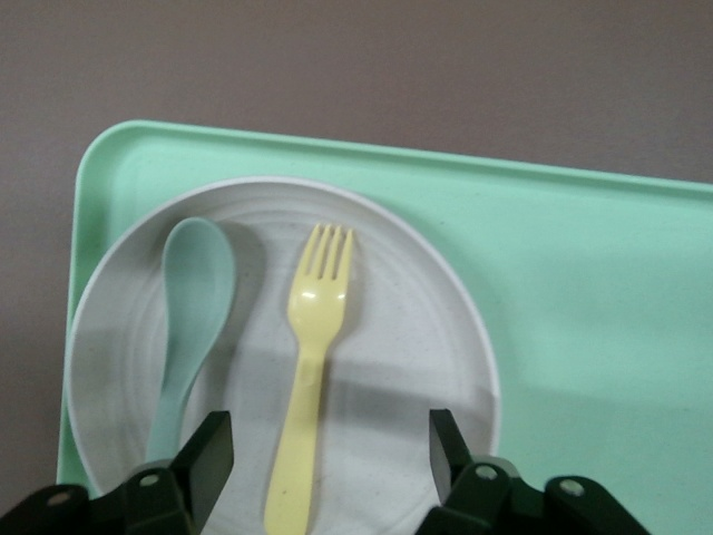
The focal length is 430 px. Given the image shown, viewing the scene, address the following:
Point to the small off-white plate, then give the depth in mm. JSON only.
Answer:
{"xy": [413, 336], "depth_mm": 203}

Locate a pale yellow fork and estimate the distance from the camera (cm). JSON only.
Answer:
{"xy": [318, 312], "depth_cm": 19.5}

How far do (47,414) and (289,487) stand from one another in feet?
0.469

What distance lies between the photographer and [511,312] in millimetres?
196

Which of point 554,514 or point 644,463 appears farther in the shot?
point 644,463

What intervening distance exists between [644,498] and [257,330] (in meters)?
0.195

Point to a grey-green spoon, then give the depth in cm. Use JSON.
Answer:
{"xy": [194, 290], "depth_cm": 19.1}

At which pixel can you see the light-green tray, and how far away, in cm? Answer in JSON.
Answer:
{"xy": [579, 255], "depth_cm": 19.0}

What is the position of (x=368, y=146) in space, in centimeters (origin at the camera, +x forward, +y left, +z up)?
(19.4, -0.4, 5.5)

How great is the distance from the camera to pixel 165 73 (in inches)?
8.37

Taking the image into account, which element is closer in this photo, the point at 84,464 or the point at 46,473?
the point at 84,464

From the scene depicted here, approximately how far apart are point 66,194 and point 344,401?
7.09 inches

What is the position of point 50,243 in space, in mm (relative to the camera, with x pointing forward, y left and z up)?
(227, 164, 14)

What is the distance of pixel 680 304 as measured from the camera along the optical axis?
0.186m

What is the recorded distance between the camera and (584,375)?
7.65 inches

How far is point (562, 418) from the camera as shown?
0.198 meters

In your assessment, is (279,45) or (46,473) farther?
(46,473)

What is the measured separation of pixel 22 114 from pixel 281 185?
15.6 cm

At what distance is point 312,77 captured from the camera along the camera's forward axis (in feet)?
0.667

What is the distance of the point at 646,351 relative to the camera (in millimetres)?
190

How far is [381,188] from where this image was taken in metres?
0.200
